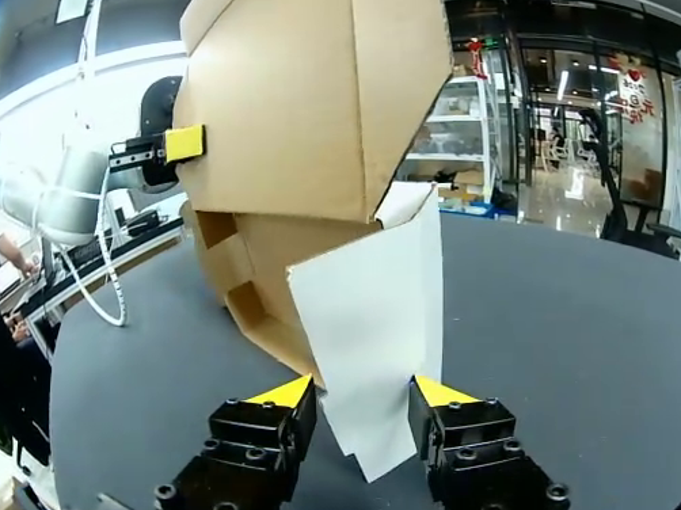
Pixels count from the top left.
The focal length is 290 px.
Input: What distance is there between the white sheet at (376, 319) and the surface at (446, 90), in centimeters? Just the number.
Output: 282.5
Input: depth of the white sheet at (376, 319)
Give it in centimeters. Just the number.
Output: 9.6
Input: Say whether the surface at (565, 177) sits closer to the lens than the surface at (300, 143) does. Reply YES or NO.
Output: NO
